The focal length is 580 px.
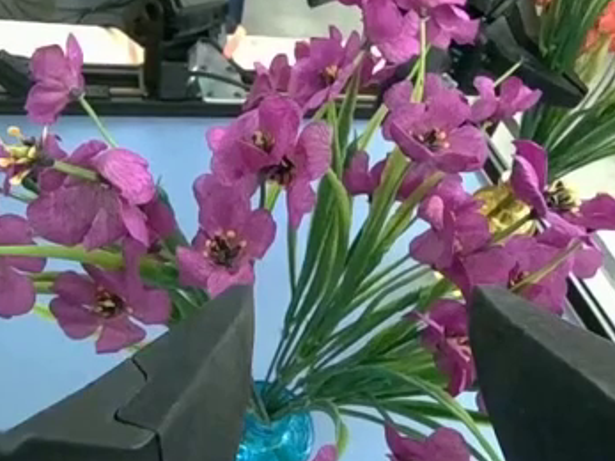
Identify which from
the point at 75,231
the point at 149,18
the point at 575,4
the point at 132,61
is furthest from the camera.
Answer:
the point at 132,61

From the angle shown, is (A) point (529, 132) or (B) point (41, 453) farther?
(A) point (529, 132)

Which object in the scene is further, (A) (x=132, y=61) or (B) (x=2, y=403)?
(A) (x=132, y=61)

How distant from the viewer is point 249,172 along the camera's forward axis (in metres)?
0.162

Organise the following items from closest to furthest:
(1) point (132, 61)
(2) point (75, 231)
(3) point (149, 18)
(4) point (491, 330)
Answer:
(4) point (491, 330) → (2) point (75, 231) → (3) point (149, 18) → (1) point (132, 61)

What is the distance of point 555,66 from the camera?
0.364m

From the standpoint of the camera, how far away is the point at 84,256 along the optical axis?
0.153m

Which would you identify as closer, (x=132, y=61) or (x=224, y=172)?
(x=224, y=172)

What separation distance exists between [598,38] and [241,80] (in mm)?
417

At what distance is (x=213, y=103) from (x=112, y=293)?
1.636 ft

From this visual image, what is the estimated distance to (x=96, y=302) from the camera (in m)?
0.177

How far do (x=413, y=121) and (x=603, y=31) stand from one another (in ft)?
0.818

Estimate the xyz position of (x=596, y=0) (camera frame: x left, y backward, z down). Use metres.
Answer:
(-0.174, -0.338, -0.138)

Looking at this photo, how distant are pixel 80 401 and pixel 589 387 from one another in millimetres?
59

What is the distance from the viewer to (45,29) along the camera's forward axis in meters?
0.700

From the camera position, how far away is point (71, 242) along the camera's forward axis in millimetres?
148

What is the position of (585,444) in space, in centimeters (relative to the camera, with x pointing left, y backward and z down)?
(-3.4, -7.0, 2.6)

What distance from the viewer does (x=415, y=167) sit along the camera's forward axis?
0.181m

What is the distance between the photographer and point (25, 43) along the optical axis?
2.202 ft

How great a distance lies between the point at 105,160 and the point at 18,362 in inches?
13.33

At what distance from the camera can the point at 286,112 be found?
16.1 centimetres

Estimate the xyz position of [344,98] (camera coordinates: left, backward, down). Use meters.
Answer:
(-0.013, -0.195, -0.045)

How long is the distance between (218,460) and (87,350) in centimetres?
39.2
